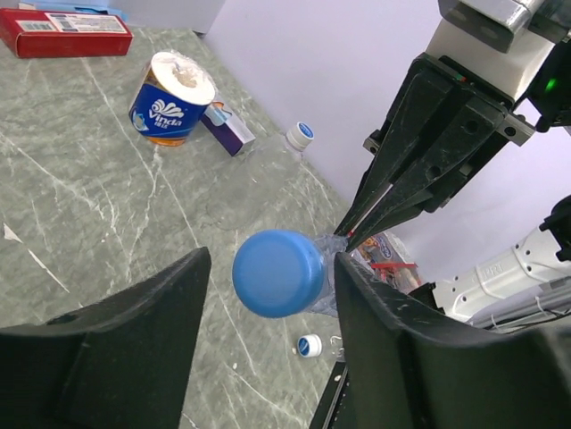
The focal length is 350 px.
(1) Where along the depth axis is point (303,119), counting from the camera (cm)? A rough figure will do. Reply in plain English.
Solution: I'd say 86 centimeters.
(2) Estimate the camera's range to point (110,63). In cm, please. A rough figure will do. Reply in plain English.
Solution: It's about 59 centimeters away.
(3) Say the depth of point (466,146). In cm, please. A rough figure will do. Reply in plain English.
Solution: It's roughly 20 centimeters from the lens.
